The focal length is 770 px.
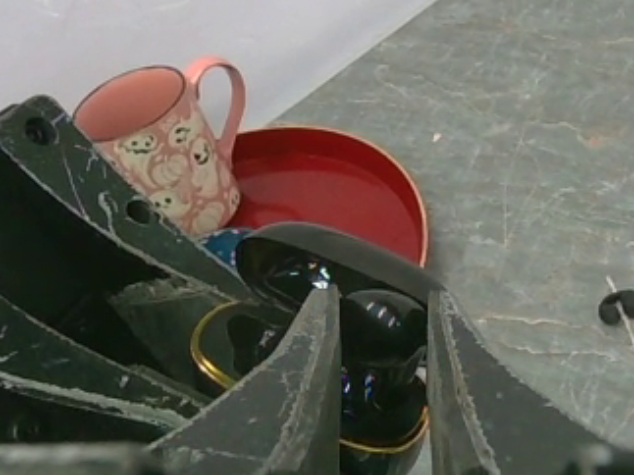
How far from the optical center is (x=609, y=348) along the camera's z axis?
0.45 m

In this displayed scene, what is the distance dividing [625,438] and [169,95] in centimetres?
37.4

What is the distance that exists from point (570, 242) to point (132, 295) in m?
0.38

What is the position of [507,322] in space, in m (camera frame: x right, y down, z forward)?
(0.122, 0.054, 0.482)

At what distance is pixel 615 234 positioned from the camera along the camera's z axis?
502 mm

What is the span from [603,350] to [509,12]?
394 millimetres

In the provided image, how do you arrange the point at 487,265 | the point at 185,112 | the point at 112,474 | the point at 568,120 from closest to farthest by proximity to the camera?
1. the point at 112,474
2. the point at 487,265
3. the point at 185,112
4. the point at 568,120

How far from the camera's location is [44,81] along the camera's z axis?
0.65m

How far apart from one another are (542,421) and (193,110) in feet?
1.65

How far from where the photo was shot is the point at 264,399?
3.75 inches

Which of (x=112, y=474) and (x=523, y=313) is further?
(x=523, y=313)

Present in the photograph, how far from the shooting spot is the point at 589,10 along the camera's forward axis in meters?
0.68

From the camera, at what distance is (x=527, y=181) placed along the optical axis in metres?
0.56

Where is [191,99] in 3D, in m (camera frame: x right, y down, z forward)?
(-0.089, -0.100, 0.558)

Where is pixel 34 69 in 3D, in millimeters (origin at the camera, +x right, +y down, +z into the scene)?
(-226, -136, 637)

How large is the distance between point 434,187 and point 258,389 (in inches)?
19.75

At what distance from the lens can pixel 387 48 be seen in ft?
2.42

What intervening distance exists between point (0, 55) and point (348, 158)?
281 millimetres

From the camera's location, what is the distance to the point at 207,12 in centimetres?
70.7

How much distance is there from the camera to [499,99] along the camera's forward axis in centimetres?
63.4

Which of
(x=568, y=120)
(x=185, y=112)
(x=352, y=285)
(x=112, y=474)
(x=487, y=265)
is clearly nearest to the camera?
(x=112, y=474)

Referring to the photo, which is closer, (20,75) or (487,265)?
(487,265)

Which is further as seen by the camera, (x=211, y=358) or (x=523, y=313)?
(x=523, y=313)
